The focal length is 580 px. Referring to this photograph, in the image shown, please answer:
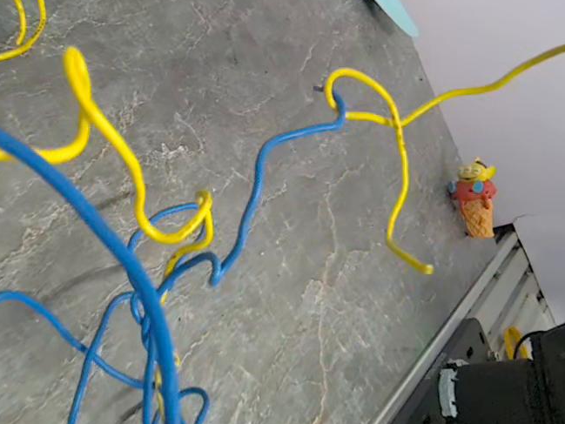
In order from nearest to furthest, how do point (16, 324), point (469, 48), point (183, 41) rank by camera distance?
point (16, 324), point (183, 41), point (469, 48)

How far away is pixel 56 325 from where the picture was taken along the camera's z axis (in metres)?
0.24

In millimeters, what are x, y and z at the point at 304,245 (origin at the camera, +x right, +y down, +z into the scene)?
(11, 20, 414)

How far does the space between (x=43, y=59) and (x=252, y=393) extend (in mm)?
201

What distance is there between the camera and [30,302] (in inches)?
9.26

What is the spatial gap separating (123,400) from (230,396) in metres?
0.07

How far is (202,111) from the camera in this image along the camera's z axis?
36.1cm

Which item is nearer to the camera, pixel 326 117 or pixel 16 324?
pixel 16 324

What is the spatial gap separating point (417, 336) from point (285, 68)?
0.22 m

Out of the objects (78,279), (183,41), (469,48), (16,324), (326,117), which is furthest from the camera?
(469,48)

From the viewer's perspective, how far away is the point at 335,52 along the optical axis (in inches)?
20.88

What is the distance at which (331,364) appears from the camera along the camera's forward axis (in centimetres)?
40.2

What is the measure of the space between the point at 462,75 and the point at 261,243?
0.46 metres

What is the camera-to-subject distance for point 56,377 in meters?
0.24

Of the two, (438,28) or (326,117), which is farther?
(438,28)

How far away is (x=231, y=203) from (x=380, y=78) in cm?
28.5

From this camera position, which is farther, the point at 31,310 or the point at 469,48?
the point at 469,48

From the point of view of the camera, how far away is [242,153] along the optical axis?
38.3 centimetres

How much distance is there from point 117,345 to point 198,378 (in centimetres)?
5.2

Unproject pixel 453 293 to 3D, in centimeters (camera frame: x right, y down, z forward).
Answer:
(14.4, 6.4, 58.2)

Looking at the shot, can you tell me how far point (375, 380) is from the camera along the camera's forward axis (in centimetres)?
43.9

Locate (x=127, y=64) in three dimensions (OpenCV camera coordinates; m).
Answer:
(-0.088, -0.078, 0.318)

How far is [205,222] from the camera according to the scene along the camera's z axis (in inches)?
13.17
